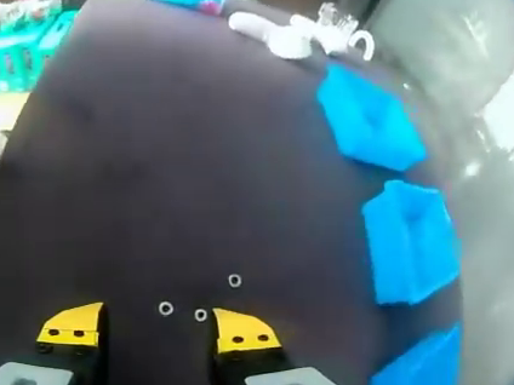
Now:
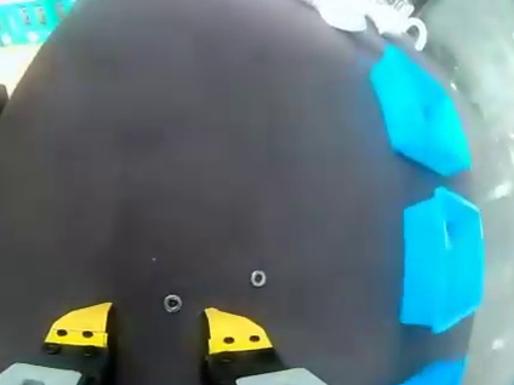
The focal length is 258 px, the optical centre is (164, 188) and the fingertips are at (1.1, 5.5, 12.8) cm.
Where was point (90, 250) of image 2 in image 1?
[87, 269]
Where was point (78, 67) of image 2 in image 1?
[62, 118]
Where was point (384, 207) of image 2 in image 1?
[344, 206]
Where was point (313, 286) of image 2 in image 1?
[287, 282]
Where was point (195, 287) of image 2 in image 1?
[182, 293]
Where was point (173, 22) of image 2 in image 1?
[140, 73]
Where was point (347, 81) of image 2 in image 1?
[297, 104]
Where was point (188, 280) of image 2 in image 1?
[174, 287]
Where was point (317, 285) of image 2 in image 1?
[290, 281]
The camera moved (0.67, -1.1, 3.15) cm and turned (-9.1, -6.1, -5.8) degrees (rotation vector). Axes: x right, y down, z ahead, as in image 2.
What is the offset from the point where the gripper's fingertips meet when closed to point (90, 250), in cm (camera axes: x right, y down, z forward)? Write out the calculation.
In image 1: (87, 269)
Lens distortion: too large to triangulate
Depth ≈ 14.1 cm
Right of the camera ≈ -4.3 cm
Down from the camera ≈ 3.5 cm
Offset = (right, down, depth) - fingertips = (-4.3, 3.5, 14.1) - (1.1, 5.5, 12.8) = (-5.4, -2.0, 1.3) cm
Would closing now pinch that exact spot? no
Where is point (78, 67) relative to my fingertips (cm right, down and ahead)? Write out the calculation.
In image 1: (62, 118)
Lens distortion: too large to triangulate
Depth ≈ 18.0 cm
Right of the camera ≈ -6.9 cm
Down from the camera ≈ -9.7 cm
Offset = (right, down, depth) - fingertips = (-6.9, -9.7, 18.0) - (1.1, 5.5, 12.8) = (-8.0, -15.2, 5.2) cm
Would closing now pinch that exact spot? no
